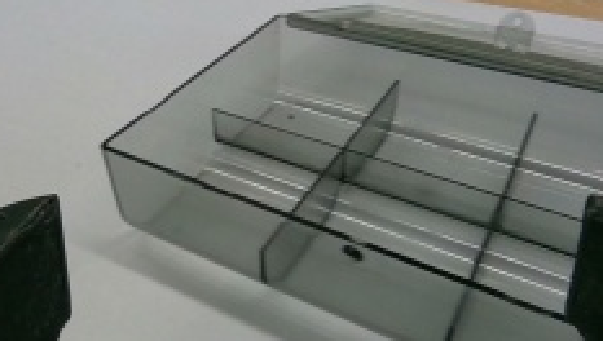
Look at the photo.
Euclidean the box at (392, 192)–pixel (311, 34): 9.1 cm
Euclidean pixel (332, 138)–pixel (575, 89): 10.1 cm
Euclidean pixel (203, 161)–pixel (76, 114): 8.2 cm
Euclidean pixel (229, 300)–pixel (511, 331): 8.8 cm
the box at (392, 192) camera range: 21.9 cm
